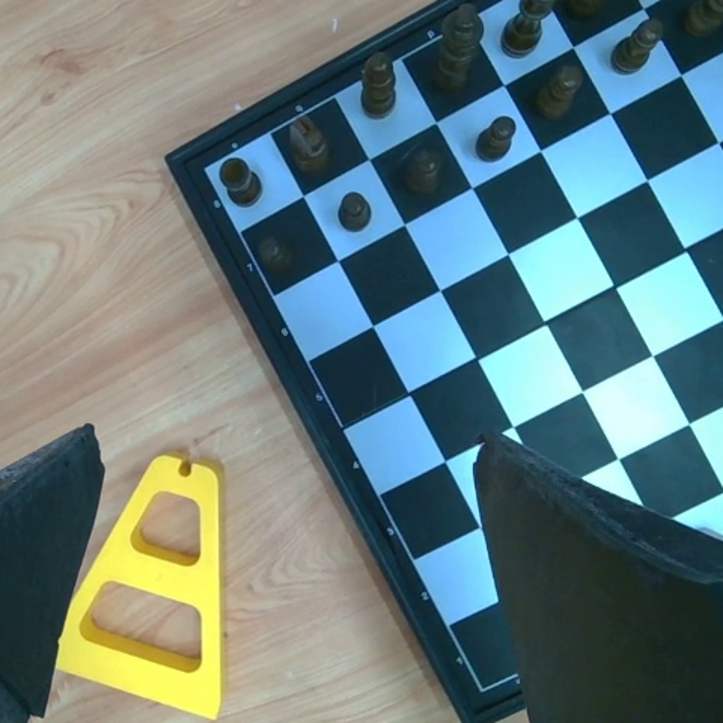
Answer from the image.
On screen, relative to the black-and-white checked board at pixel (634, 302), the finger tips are lower.
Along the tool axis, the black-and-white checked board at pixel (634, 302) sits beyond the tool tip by 13.2 cm.
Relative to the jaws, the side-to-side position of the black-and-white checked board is 15.8 cm to the right.
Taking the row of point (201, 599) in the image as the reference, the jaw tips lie above it.
